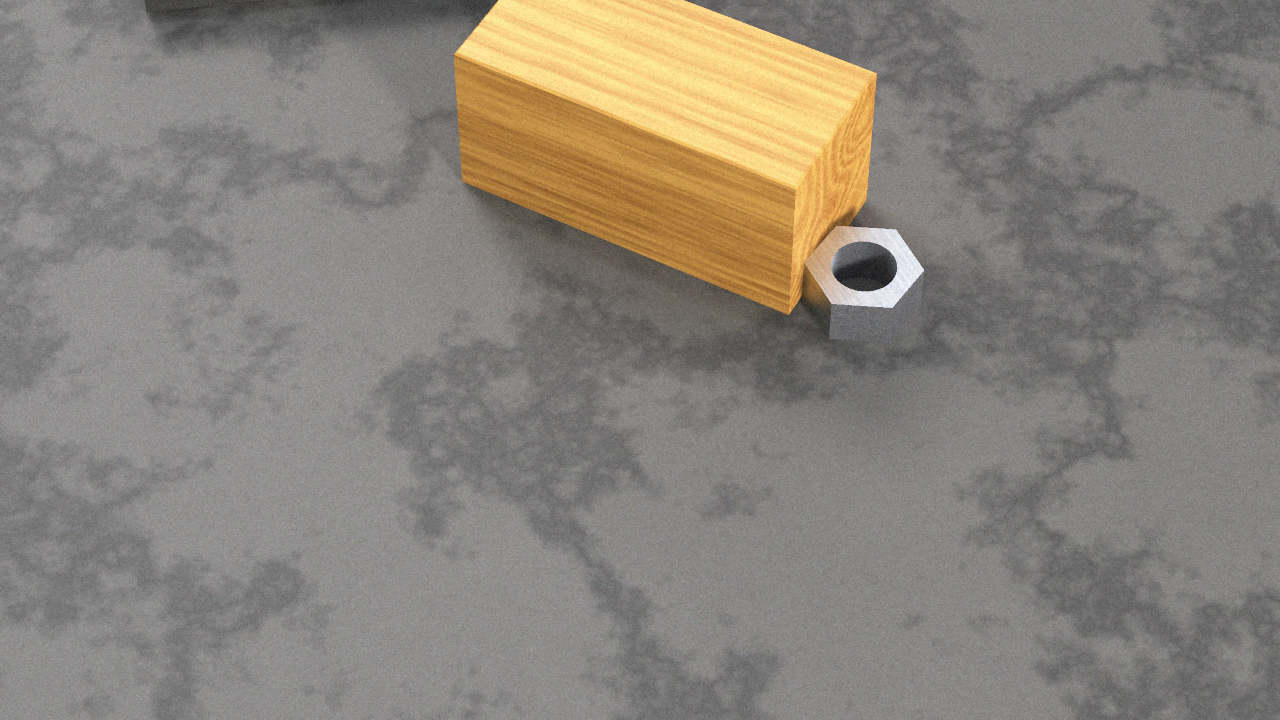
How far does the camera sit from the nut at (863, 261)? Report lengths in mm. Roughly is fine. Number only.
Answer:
772
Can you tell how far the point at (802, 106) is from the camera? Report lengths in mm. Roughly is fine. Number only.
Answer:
749
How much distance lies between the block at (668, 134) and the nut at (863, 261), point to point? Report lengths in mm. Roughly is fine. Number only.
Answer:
64
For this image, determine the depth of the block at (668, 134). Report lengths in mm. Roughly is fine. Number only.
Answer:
744
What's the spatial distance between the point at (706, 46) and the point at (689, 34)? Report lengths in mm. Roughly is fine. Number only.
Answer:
6
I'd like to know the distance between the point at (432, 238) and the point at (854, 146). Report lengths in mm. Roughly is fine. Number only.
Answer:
110
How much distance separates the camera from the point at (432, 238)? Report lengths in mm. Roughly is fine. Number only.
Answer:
786
